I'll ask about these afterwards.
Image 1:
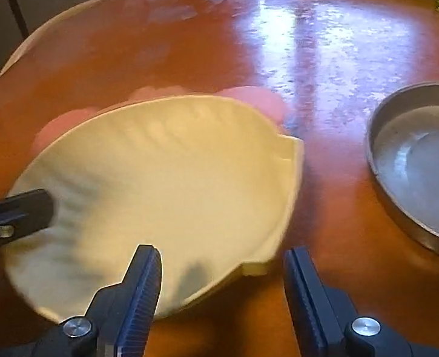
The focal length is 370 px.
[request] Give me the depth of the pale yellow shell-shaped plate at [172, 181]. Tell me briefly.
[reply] About 19.9 cm from the camera.
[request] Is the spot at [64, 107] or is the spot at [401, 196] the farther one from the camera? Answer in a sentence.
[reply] The spot at [64, 107] lies farther out.
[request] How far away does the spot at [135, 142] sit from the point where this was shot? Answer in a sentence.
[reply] I'd say 21.0 cm.
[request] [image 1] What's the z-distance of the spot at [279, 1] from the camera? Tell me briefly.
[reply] About 40.1 cm from the camera.
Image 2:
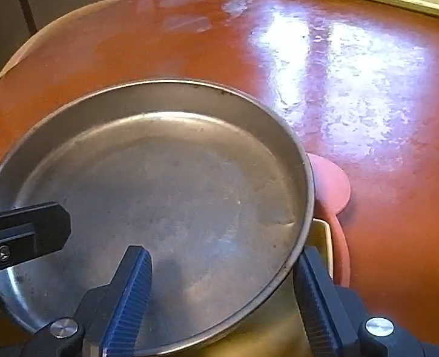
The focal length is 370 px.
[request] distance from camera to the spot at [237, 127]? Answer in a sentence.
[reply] It's roughly 17.2 cm from the lens.
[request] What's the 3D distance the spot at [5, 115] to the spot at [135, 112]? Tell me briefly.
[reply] Looks like 18.3 cm.
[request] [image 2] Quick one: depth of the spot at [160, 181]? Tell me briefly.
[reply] 16.5 cm from the camera.
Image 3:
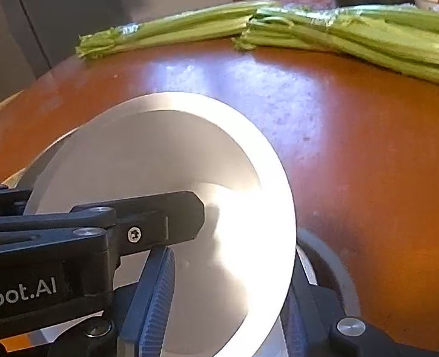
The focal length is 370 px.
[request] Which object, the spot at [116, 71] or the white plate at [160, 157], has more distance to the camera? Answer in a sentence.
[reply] The spot at [116, 71] lies farther out.
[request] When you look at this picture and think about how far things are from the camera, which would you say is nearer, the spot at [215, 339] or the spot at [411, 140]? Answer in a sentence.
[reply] I'd say the spot at [215, 339].
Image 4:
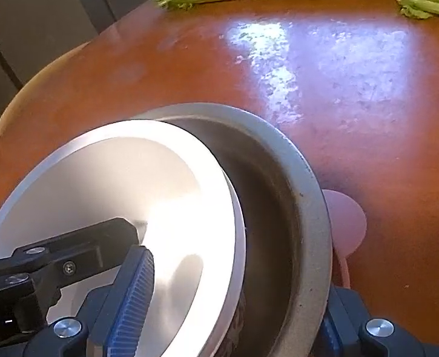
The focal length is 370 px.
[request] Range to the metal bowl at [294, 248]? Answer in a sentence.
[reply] It's about 10.4 cm away.
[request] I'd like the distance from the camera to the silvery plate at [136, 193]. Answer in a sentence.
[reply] That's 14.5 cm.
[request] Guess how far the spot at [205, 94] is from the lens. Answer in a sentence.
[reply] Its depth is about 33.7 cm.
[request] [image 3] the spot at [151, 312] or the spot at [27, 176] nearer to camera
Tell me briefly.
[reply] Should be the spot at [151, 312].
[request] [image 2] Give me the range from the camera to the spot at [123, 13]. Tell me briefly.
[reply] Roughly 43.0 cm.
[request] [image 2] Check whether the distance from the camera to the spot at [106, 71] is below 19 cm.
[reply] No.
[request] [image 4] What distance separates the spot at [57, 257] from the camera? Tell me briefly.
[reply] Roughly 11.6 cm from the viewpoint.
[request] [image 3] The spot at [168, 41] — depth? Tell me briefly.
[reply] 62.2 cm, roughly.
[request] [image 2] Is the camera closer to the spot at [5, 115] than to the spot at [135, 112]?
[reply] No.
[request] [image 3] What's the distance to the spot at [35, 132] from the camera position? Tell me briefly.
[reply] 51.4 cm.
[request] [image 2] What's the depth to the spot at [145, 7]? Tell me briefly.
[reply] Roughly 43.4 cm from the viewpoint.
